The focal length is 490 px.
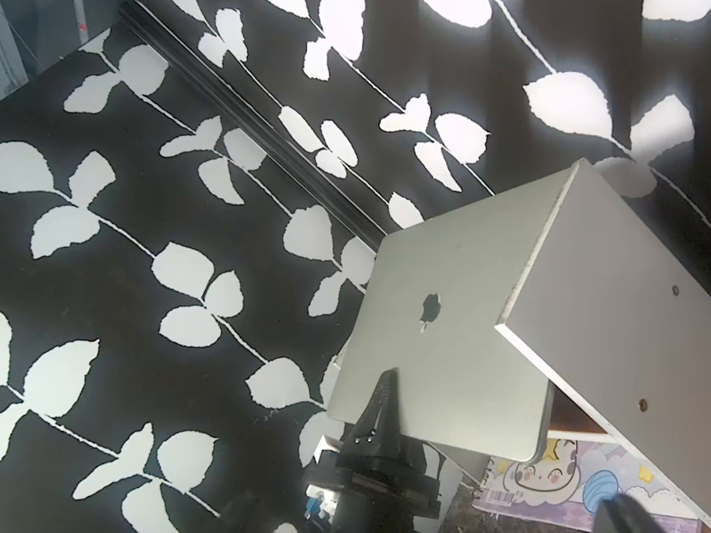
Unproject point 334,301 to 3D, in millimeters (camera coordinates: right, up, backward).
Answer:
(-31, -58, -906)

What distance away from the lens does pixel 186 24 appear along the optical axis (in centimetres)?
82.3

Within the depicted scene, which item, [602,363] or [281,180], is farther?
[281,180]

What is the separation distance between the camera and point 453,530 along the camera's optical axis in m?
0.799

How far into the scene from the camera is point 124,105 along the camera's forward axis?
84.2 cm

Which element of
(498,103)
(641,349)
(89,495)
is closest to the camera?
(641,349)

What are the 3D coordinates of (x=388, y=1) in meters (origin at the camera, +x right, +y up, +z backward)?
(0.040, 0.278, -0.534)

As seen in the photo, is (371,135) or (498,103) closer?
(498,103)

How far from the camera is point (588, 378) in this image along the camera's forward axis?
0.986ft

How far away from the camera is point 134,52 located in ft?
2.837

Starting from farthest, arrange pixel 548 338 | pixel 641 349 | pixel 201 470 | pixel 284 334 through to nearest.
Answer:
pixel 284 334 → pixel 201 470 → pixel 641 349 → pixel 548 338

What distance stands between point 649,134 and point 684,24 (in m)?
0.114

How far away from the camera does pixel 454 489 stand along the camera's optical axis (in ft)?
2.864

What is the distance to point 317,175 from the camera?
90.7 centimetres

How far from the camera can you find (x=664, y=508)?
0.374 m

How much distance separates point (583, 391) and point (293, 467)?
62.7 cm

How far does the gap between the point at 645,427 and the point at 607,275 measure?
0.320ft

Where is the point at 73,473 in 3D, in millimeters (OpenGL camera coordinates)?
(-366, -255, -733)

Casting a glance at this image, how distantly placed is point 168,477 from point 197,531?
8.4 cm

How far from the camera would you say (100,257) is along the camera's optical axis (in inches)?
31.09

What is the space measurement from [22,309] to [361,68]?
0.553 meters

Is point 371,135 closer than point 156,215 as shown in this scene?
Yes

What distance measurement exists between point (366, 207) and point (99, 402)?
19.32 inches
